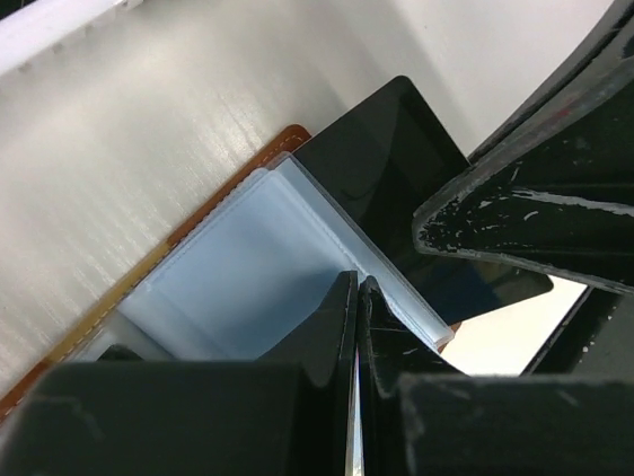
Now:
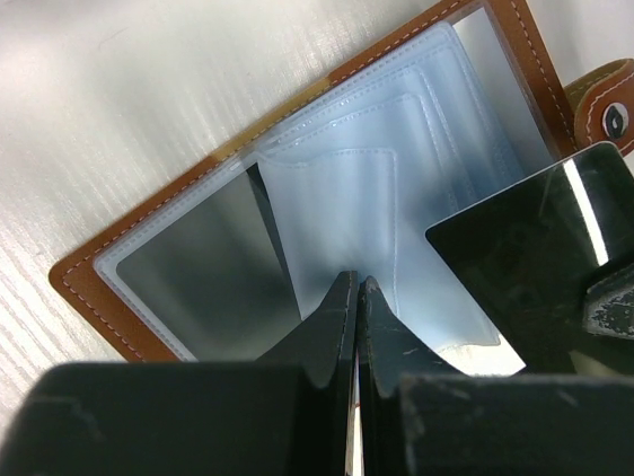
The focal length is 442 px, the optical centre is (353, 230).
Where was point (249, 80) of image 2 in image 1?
[13, 316]
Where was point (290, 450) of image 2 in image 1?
on the gripper
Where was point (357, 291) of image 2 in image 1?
on the gripper
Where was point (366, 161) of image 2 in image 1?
hidden
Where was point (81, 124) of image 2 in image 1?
out of view
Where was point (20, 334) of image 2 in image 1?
out of view
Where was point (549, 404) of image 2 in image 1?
on the gripper
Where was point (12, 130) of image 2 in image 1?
out of view
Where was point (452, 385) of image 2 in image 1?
on the gripper
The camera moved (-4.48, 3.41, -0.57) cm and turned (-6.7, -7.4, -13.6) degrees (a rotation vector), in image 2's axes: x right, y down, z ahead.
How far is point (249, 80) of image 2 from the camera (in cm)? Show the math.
Same point in image 1: (13, 316)
Lens distortion: small
Without the rotation = (13, 316) rotated by (6.7, 7.4, 13.6) degrees = (94, 191)
Disparity in x = 94 - 249 = -155 px
Pixels from centre = 94 - 353 = -259 px
Depth = (focal length * move right - pixels from centre * move ahead) / disparity = (442 * (-4.48) - (-259) * (-0.57)) / (-155) = (-1980.16 - 147.63) / (-155) = -2127.79 / (-155) = 13.7 cm
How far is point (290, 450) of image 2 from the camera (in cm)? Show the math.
Same point in image 1: it moves with the camera, so can't triangulate
Depth ≈ 3.2 cm
